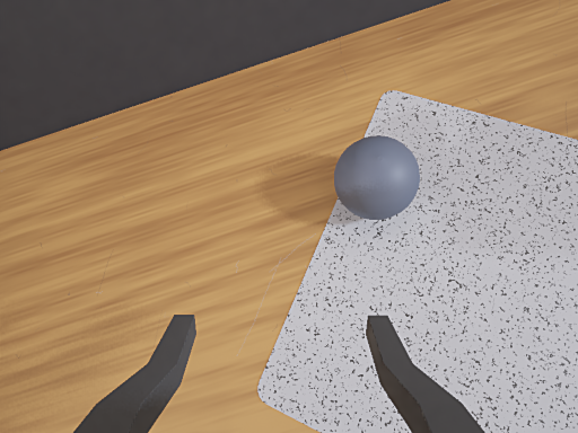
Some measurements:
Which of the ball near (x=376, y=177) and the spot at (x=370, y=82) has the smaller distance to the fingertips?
ball near (x=376, y=177)

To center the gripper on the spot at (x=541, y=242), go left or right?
right

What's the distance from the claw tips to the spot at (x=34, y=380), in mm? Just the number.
230

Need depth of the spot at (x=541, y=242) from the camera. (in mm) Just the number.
257

